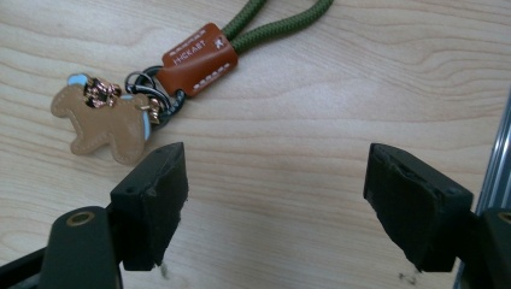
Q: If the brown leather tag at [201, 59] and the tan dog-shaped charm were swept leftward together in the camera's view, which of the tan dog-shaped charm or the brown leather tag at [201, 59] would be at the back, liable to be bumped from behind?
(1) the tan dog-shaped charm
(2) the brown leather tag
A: 2
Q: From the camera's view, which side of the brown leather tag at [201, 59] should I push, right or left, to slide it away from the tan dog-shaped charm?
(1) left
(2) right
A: 1
